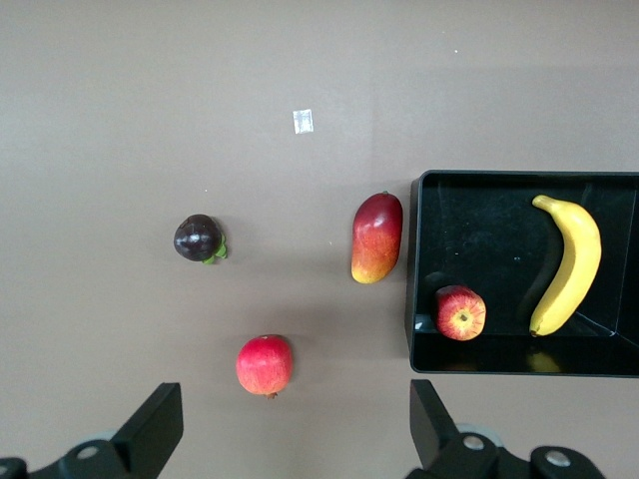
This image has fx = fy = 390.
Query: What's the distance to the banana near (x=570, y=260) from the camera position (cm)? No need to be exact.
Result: About 51 cm
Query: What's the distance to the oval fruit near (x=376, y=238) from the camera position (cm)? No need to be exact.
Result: About 48 cm
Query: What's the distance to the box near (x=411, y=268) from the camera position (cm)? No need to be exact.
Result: About 49 cm
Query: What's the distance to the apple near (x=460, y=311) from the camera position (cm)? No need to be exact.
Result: About 49 cm
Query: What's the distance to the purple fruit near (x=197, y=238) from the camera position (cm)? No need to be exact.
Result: About 49 cm
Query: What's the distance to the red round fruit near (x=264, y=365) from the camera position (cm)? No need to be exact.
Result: About 51 cm
